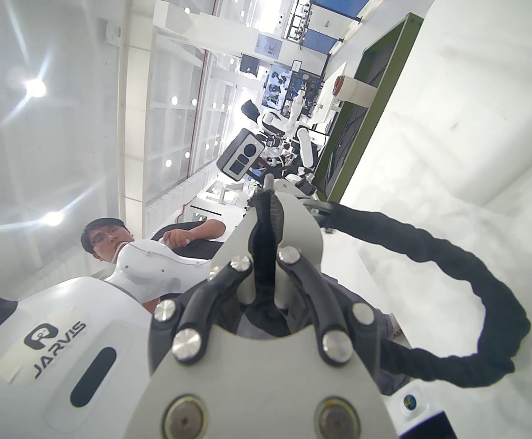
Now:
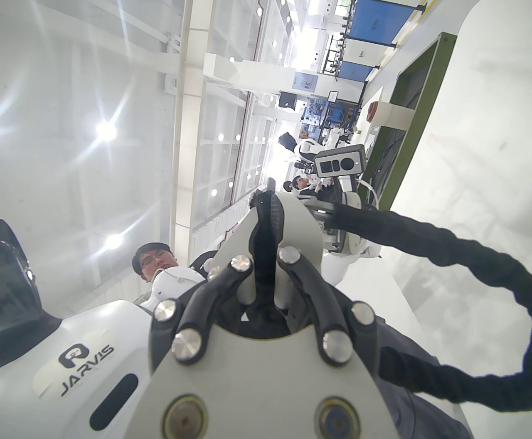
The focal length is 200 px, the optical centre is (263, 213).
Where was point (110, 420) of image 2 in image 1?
[91, 394]
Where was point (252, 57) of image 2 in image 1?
[210, 10]
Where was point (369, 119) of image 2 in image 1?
[335, 93]
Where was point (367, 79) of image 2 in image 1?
[331, 51]
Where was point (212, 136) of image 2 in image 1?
[164, 99]
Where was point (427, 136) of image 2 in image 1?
[388, 113]
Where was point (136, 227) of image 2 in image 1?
[79, 201]
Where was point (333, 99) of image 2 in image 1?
[297, 69]
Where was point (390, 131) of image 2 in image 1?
[352, 107]
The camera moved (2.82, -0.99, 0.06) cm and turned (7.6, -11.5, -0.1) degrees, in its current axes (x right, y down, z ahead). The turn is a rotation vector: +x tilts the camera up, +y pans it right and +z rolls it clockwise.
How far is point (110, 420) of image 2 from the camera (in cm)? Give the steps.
In image 1: (91, 394)
Lens distortion: too large to triangulate
Depth by eye ≈ 21.2 cm
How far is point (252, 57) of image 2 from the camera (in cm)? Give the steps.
In image 1: (210, 10)
Lens distortion: too large to triangulate
Depth by eye ≈ 535.1 cm
